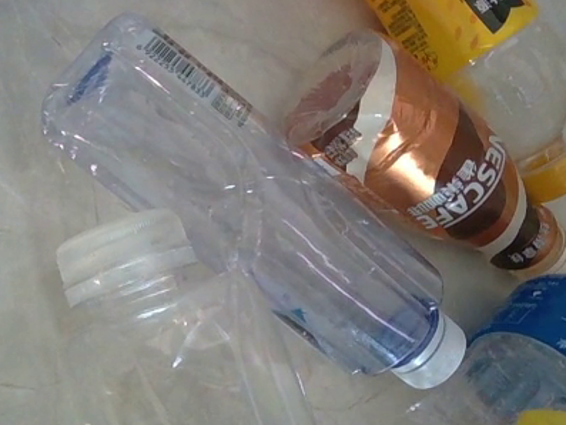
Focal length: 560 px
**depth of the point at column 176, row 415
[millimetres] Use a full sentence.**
Relative to the camera, the point at column 176, row 415 sits at a depth of 209mm.

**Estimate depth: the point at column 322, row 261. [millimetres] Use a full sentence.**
Seen from the camera, the point at column 322, row 261 lies at a depth of 197mm.

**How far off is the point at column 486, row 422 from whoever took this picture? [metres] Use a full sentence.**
The range from the camera to the point at column 486, row 422 is 0.280m.

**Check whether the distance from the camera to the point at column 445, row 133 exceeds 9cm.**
Yes

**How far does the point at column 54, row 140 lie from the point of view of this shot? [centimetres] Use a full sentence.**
The camera sees the point at column 54, row 140 at a depth of 18.0cm.

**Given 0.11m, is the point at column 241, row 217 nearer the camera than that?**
No

